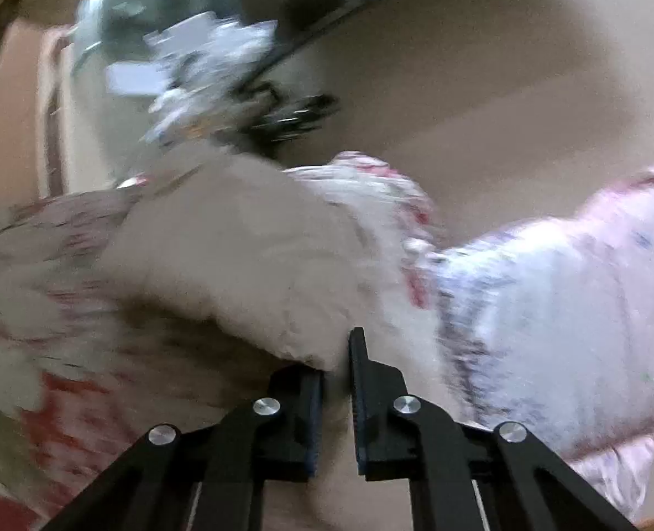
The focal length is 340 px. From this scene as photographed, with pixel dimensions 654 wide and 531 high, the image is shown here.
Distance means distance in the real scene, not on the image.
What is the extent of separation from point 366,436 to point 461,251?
1.285 feet

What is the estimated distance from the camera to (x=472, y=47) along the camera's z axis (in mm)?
447

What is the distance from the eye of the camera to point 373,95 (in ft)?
1.84

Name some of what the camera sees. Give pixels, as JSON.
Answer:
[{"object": "coat", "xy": [251, 259]}]

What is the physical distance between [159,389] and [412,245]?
1.115 feet

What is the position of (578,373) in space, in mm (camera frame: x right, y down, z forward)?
(336, 151, 349)

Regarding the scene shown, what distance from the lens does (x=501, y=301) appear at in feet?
1.27

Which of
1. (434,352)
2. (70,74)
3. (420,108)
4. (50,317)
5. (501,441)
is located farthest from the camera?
(70,74)

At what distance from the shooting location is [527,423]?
383mm

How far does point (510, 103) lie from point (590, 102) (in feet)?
0.47

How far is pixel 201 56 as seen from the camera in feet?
1.38

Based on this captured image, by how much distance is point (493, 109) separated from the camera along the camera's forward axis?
1.532 ft

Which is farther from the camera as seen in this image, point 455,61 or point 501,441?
point 455,61

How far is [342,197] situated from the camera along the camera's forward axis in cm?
29.2

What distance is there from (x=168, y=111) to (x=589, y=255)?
0.64 m

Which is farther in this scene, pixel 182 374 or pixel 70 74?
pixel 70 74

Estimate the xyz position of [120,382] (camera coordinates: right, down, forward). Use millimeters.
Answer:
(-80, 46, 108)

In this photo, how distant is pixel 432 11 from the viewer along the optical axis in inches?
17.88
